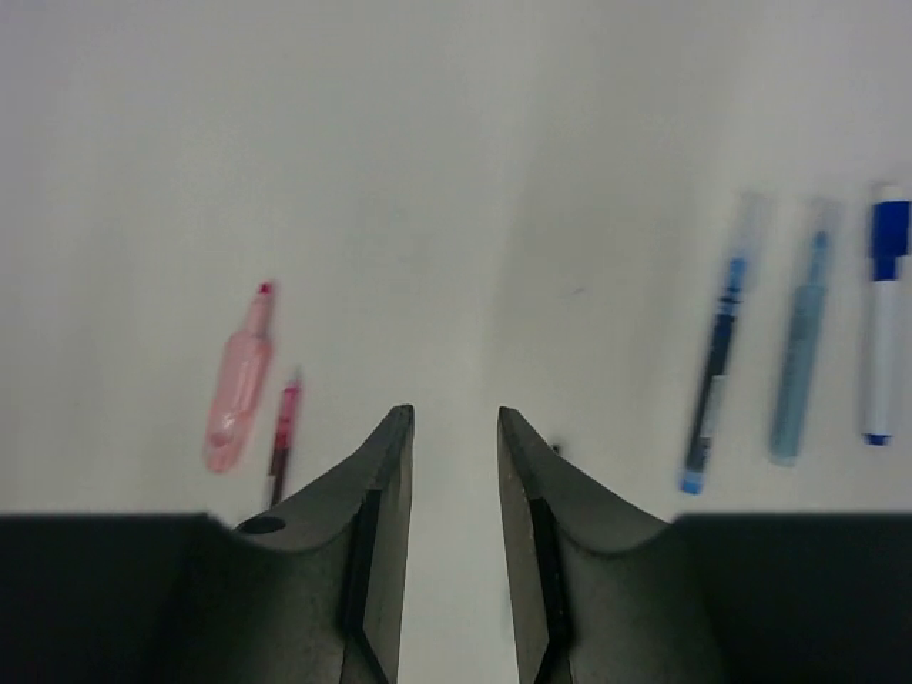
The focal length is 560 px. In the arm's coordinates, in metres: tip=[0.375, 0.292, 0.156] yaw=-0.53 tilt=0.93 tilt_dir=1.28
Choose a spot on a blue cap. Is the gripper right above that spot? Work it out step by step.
Blue cap: at (891, 210)
Where the gripper would land: (543, 392)
Offset right in the picture ≈ 0.151 m
Offset up in the picture ≈ 0.079 m
Picture right, in the arm's axes = (cos(yaw), sin(yaw)) = (cos(-0.53), sin(-0.53)) = (0.863, -0.506)
Picture up, in the arm's axes = (-sin(yaw), cos(yaw)) = (0.506, 0.863)
Move = offset right · picture right + offset up · picture up = 0.151 · (0.863, -0.506) + 0.079 · (0.506, 0.863) = (0.170, -0.008) m
Goal = tip + move = (0.375, 0.292) + (0.170, -0.008) = (0.545, 0.284) m
Distance to move = √(0.170² + (-0.008)²) = 0.170 m
Lined up (within 0.02 m)? 0.170 ≥ 0.02, so no
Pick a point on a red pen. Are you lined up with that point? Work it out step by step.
Red pen: at (292, 391)
Where the gripper would land: (543, 392)
Offset right in the picture ≈ -0.145 m
Offset up in the picture ≈ 0.000 m
Picture right, in the arm's axes = (cos(yaw), sin(yaw)) = (cos(-0.53), sin(-0.53)) = (0.863, -0.506)
Picture up, in the arm's axes = (-sin(yaw), cos(yaw)) = (0.506, 0.863)
Move = offset right · picture right + offset up · picture up = -0.145 · (0.863, -0.506) + 0.000 · (0.506, 0.863) = (-0.125, 0.073) m
Goal = tip + move = (0.375, 0.292) + (-0.125, 0.073) = (0.250, 0.365) m
Distance to move = √((-0.125)² + 0.073²) = 0.145 m
Lined up (within 0.02 m)? 0.145 ≥ 0.02, so no
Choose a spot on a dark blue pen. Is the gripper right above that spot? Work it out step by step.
Dark blue pen: at (751, 213)
Where the gripper would land: (543, 392)
Offset right in the picture ≈ 0.098 m
Offset up in the picture ≈ 0.084 m
Picture right, in the arm's axes = (cos(yaw), sin(yaw)) = (cos(-0.53), sin(-0.53)) = (0.863, -0.506)
Picture up, in the arm's axes = (-sin(yaw), cos(yaw)) = (0.506, 0.863)
Move = offset right · picture right + offset up · picture up = 0.098 · (0.863, -0.506) + 0.084 · (0.506, 0.863) = (0.127, 0.023) m
Goal = tip + move = (0.375, 0.292) + (0.127, 0.023) = (0.502, 0.315) m
Distance to move = √(0.127² + 0.023²) = 0.129 m
Lined up (within 0.02 m)? 0.129 ≥ 0.02, so no
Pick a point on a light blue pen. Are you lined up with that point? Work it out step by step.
Light blue pen: at (808, 299)
Where the gripper would land: (543, 392)
Offset right in the picture ≈ 0.120 m
Offset up in the picture ≈ 0.042 m
Picture right, in the arm's axes = (cos(yaw), sin(yaw)) = (cos(-0.53), sin(-0.53)) = (0.863, -0.506)
Picture up, in the arm's axes = (-sin(yaw), cos(yaw)) = (0.506, 0.863)
Move = offset right · picture right + offset up · picture up = 0.120 · (0.863, -0.506) + 0.042 · (0.506, 0.863) = (0.125, -0.024) m
Goal = tip + move = (0.375, 0.292) + (0.125, -0.024) = (0.500, 0.268) m
Distance to move = √(0.125² + (-0.024)²) = 0.127 m
Lined up (within 0.02 m)? 0.127 ≥ 0.02, so no
